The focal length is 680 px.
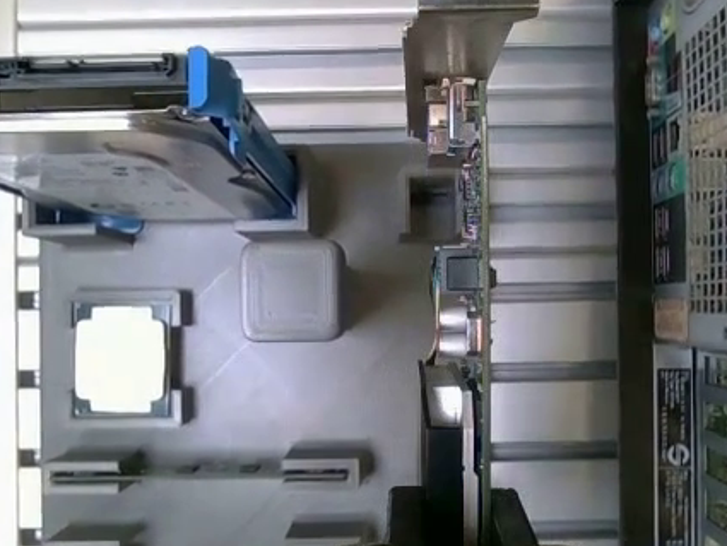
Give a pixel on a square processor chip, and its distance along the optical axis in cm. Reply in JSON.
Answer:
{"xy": [124, 356], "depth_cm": 32.0}

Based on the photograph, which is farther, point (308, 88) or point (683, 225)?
point (308, 88)

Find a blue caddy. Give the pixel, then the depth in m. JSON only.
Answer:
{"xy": [98, 142], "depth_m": 0.204}

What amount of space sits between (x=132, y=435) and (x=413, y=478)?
138 millimetres

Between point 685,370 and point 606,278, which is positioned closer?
point 685,370

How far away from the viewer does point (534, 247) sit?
1.086 feet

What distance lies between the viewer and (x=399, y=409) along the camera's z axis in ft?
1.07

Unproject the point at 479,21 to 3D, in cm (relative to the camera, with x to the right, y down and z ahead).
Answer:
(2.4, -5.1, 13.8)

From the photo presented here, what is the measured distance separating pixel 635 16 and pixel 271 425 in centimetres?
25.9

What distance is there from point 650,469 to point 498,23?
0.24m

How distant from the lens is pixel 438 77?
16.3 cm

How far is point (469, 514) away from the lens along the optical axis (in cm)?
14.6

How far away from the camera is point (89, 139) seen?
200 mm

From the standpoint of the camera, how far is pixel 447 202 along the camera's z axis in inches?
12.39

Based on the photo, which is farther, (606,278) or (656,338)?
(606,278)

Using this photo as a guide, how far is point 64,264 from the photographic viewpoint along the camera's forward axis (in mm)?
340

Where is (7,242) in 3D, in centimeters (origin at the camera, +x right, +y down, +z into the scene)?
(-17.8, -1.5, 34.9)

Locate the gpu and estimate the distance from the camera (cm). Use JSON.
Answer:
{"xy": [459, 278], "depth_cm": 15.6}

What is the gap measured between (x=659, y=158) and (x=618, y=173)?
2.0 centimetres

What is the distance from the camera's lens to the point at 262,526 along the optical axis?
32.6cm
